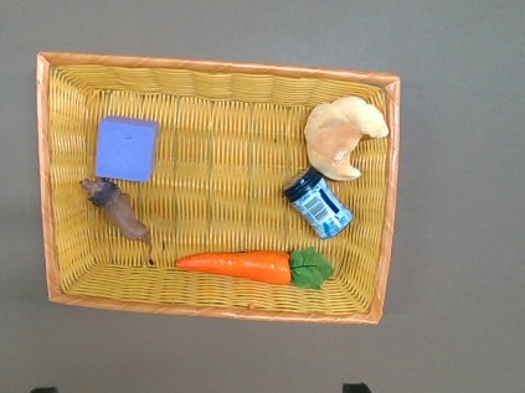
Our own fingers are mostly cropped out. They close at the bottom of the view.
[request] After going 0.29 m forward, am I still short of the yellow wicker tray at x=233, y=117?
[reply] Yes
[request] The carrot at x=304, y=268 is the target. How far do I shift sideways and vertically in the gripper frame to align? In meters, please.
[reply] The in-plane displacement from the gripper axis to the carrot at x=304, y=268 amounts to 0.099 m to the right and 0.050 m down.
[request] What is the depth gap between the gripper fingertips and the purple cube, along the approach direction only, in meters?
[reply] Approx. 0.376 m.
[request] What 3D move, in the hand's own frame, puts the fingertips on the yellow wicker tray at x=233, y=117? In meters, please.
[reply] It's 0.014 m to the right, 0.131 m up and 0.428 m forward in the gripper's frame.
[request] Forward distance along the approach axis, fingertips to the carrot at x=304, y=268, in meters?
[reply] Something like 0.413 m.
